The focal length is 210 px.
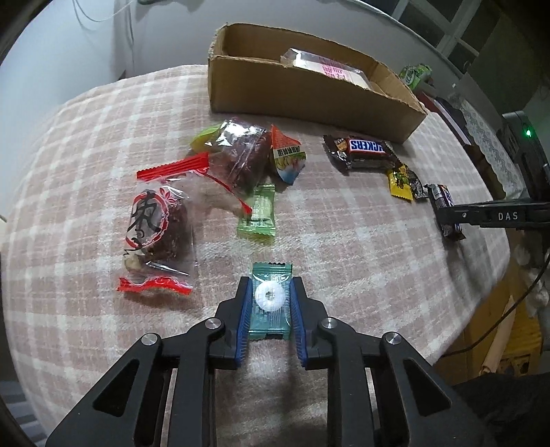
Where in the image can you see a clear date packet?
[156, 233]

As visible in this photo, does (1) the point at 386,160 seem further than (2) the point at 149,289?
Yes

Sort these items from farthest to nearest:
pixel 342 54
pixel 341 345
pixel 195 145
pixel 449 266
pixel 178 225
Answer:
pixel 342 54, pixel 449 266, pixel 195 145, pixel 178 225, pixel 341 345

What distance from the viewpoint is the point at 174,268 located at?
4.13 inches

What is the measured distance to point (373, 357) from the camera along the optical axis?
61 mm

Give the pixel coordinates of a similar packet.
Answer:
(240, 154)

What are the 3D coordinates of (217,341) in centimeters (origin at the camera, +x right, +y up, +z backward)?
(-2.1, -4.3, -7.1)

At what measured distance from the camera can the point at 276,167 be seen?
14.6 centimetres

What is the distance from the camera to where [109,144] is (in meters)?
0.15

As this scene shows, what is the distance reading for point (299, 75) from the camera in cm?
14.7

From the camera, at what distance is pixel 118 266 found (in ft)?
0.36

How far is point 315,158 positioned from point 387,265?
114 millimetres

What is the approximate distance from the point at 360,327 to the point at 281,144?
144mm

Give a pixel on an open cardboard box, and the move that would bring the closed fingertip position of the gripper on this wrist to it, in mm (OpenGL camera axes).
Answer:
[275,93], offset (4, 159, -35)

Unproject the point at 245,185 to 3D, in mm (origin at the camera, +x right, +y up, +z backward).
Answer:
(-18, 30, -146)

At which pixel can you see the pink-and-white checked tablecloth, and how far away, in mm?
(343, 240), 152 mm

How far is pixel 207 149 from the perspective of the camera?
131 mm

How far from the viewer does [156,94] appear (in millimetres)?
184

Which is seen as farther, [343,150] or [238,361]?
[343,150]

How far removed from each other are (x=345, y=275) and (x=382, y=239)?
51mm

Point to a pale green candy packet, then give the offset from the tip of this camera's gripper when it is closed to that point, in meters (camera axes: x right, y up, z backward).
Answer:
(258,215), offset (-0.008, 0.044, -0.012)

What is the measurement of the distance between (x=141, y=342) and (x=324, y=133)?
227mm

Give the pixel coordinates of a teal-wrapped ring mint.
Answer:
[270,298]
